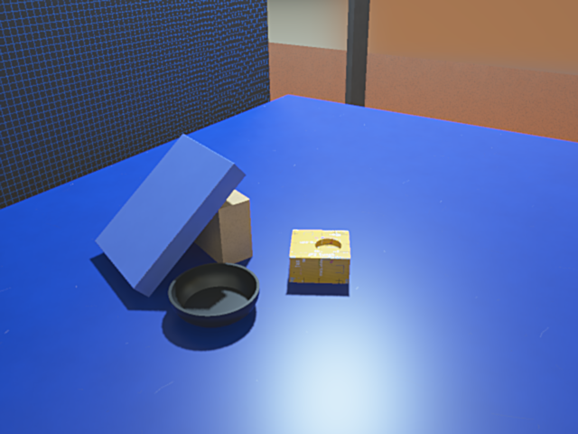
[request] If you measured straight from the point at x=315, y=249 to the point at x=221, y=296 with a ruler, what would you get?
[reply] 11.1 cm.
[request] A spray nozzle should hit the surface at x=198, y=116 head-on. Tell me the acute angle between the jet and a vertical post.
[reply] 90°.
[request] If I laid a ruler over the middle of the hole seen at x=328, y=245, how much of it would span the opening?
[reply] 3.0 cm.
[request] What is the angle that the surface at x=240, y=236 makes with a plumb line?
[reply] 0°.
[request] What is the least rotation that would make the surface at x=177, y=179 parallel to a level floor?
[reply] 39°.
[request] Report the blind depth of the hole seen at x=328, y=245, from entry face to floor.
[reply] 0.6 cm.
